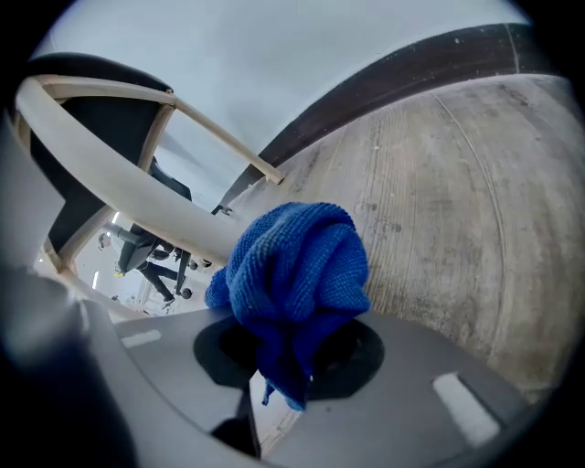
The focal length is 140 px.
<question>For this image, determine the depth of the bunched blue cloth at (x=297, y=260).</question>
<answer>0.071 m.</answer>
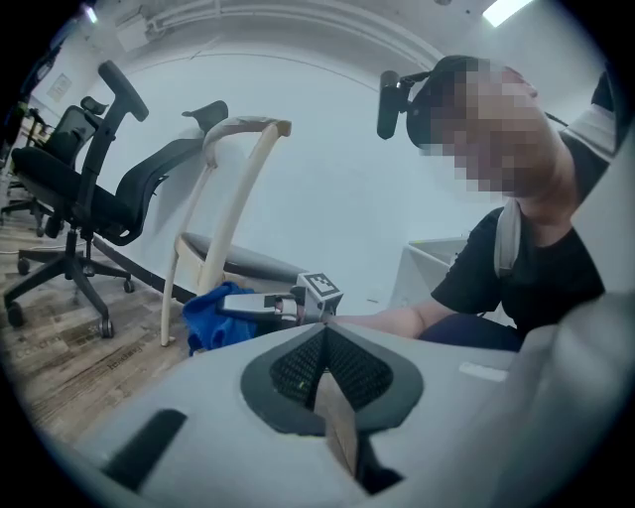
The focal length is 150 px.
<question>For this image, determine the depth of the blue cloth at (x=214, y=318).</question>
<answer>0.156 m.</answer>
